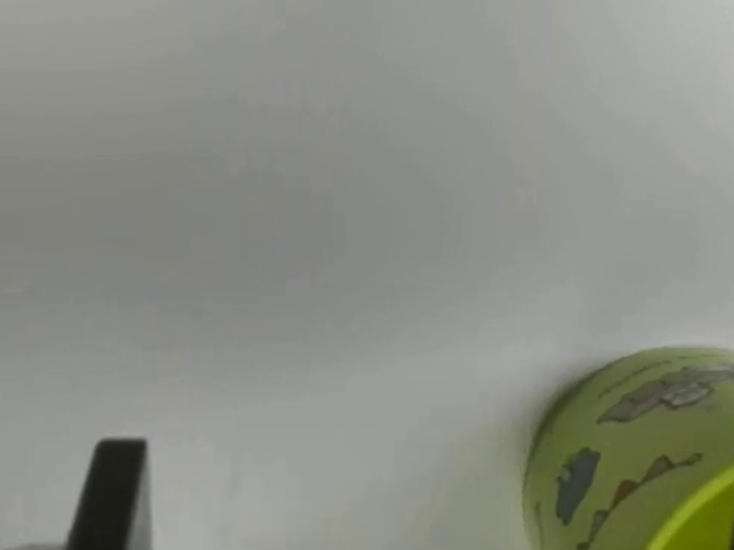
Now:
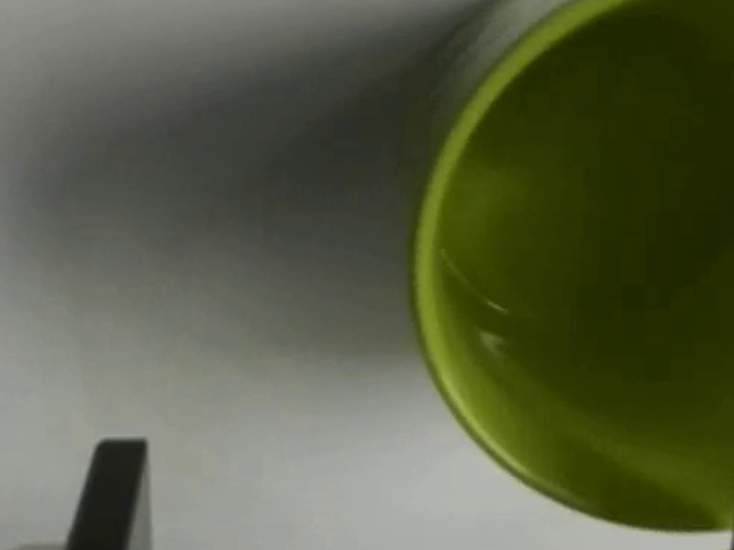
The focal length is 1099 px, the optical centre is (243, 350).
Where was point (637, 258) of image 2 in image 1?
out of view
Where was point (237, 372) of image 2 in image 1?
out of view
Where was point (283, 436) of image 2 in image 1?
out of view
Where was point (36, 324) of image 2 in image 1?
out of view
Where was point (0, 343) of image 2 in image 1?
out of view
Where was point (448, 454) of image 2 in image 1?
out of view
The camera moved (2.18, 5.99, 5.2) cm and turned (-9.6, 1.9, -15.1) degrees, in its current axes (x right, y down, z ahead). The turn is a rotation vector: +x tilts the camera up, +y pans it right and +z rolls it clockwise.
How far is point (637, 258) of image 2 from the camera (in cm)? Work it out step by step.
Same point in image 1: out of view, so can't triangulate
Depth by eye ≈ 24.9 cm
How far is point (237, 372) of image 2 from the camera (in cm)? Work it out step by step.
Same point in image 1: out of view, so can't triangulate
Depth by eye ≈ 27.1 cm
